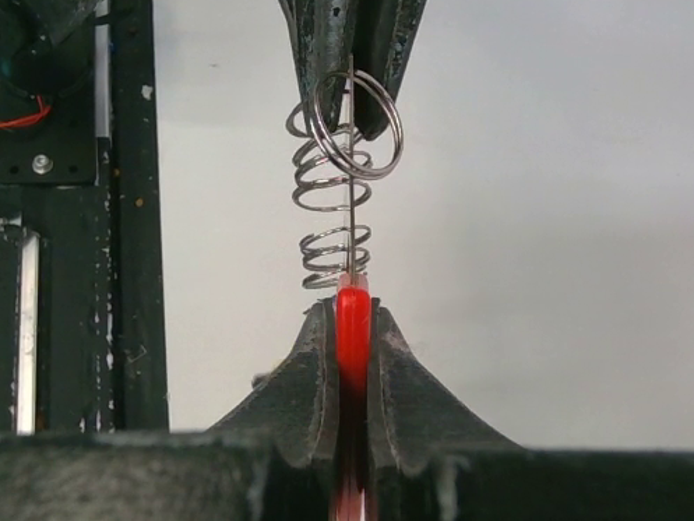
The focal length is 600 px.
> How much more distant than point (64, 447) is point (460, 288) (millimeters)?
479
> Need to know if point (27, 144) is further from the camera than point (367, 390). Write 1 for yes and 0 for no.
1
> Judging from the image, how far is point (495, 206) from point (271, 185) (millimeters)?
205
> Give an estimate of the distance between point (27, 144) and point (460, 288). I need it in millimeters.
359
> Range to point (495, 206) (millimeters)?
551
> Compute the depth of point (271, 185) in camera coordinates. I need it in millimeters.
502
> camera to point (444, 69) distance pls
I need it in millimeters.
591
